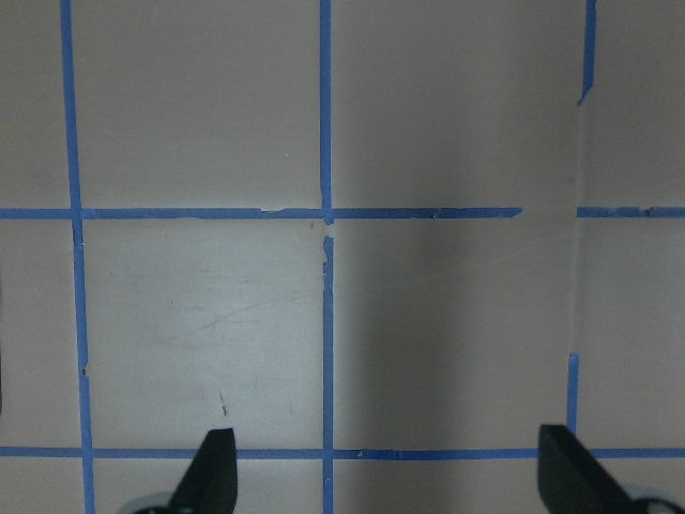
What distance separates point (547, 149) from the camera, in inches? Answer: The distance between the lens and point (547, 149) is 18.3in.
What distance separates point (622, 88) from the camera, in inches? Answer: The distance between the lens and point (622, 88) is 18.1in.
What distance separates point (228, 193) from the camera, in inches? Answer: The distance between the lens and point (228, 193) is 18.5in.
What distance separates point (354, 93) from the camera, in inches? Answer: The distance between the lens and point (354, 93) is 18.1in.
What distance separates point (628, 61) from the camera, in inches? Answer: The distance between the lens and point (628, 61) is 18.0in.
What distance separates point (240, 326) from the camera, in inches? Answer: The distance between the lens and point (240, 326) is 19.0in.
